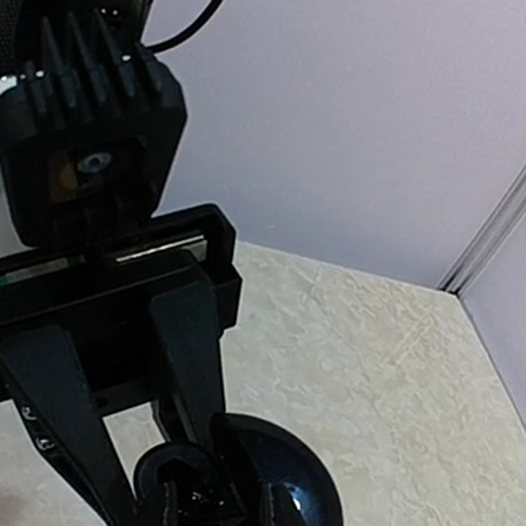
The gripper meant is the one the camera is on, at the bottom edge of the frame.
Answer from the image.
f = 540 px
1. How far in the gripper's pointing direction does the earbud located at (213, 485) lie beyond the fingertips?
12 mm
